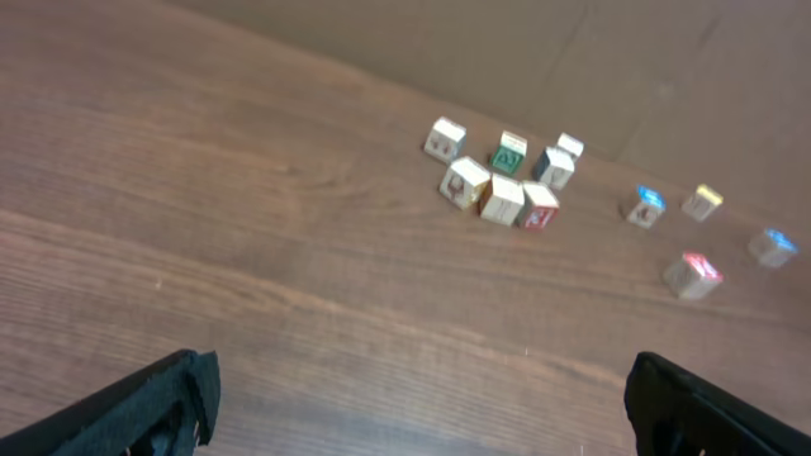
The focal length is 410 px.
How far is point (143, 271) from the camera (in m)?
0.23
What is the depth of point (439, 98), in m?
0.56
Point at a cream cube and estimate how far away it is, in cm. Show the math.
Pixel: (465, 179)
Opposite edges: (452, 200), (476, 163)
Span in pixels = sqrt((476 - 452)**2 + (200 - 163)**2) = 44 px
Actual span ~ 4.1 cm
Depth = focal length * actual span / span in pixels = 410 * 4.1 / 44 = 38.2 cm
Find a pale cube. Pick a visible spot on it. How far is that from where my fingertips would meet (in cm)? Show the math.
Where the fingertips would meet: at (403, 375), depth ~ 9.5 cm
Pale cube: at (446, 137), depth ~ 40.8 cm
Forward = object depth - fingertip depth = 40.8 - 9.5 = 31.3 cm
Right of the fingertips ~ 4.0 cm
Down from the fingertips ~ -12.5 cm
Total distance = sqrt(forward**2 + right**2 + down**2) = sqrt(31.3**2 + 4.0**2 + (-12.5)**2) = 33.9 cm
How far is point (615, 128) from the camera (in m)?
0.56
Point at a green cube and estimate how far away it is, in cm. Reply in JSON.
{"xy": [508, 157], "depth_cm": 44.2}
